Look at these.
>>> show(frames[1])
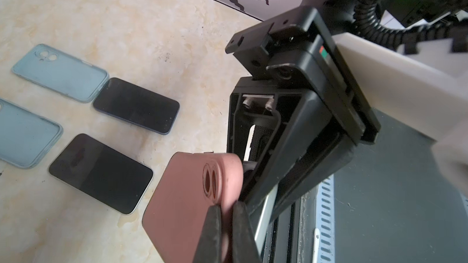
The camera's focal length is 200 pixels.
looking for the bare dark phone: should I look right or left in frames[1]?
left
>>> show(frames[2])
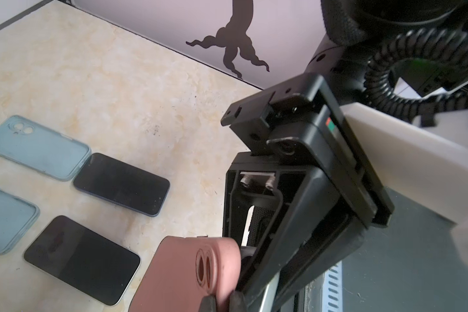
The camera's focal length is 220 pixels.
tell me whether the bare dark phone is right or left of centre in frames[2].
left
